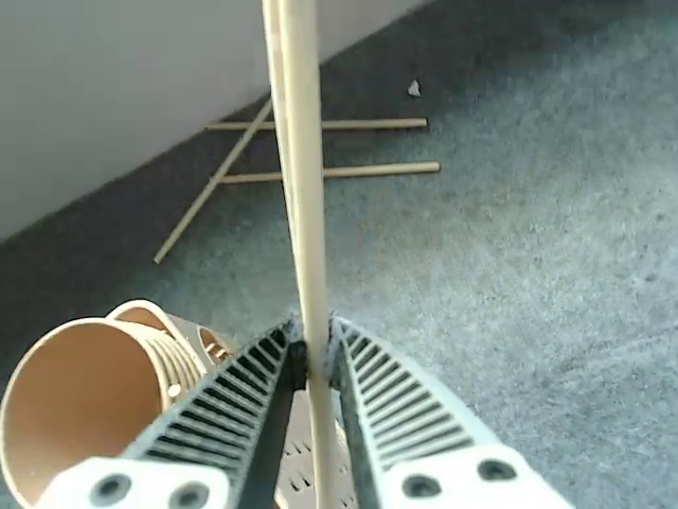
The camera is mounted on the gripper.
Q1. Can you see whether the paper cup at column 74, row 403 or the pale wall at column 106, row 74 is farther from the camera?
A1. The pale wall.

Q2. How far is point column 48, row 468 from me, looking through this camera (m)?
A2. Approximately 0.191 metres.

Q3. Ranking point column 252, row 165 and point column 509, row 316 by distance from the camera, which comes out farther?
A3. Point column 252, row 165.

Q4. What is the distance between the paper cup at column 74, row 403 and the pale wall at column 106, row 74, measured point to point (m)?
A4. Approximately 0.250 metres.

